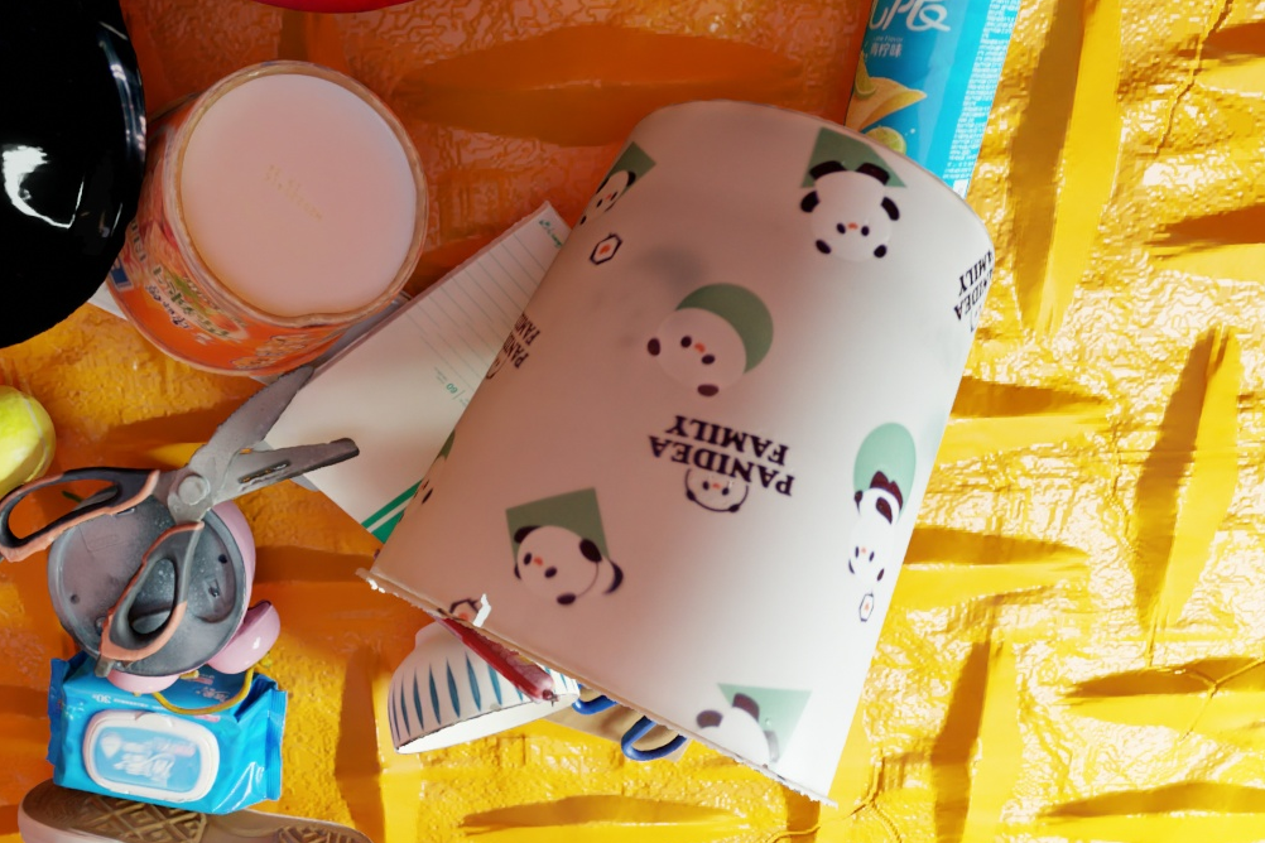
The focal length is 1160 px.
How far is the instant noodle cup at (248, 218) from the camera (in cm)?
55.5
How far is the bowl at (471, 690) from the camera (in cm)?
70.6
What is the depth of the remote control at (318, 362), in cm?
67.0
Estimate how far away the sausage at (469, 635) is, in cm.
66.1
